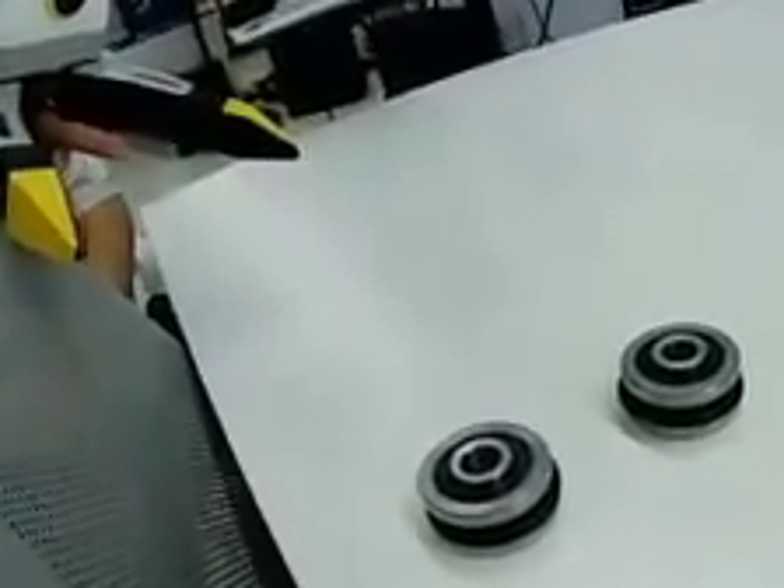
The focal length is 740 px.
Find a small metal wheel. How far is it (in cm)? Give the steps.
Pixel: (484, 477)
Edge pixels: (418, 484), (558, 484)
Apparent size = 558 - 418 = 140 px
Actual size ≈ 4.3 cm
Depth = focal length × actual size / apparent size = 740 × 4.3 / 140 = 22.7 cm
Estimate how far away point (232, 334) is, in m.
0.38
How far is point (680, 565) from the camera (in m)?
0.20
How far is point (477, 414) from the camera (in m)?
0.27
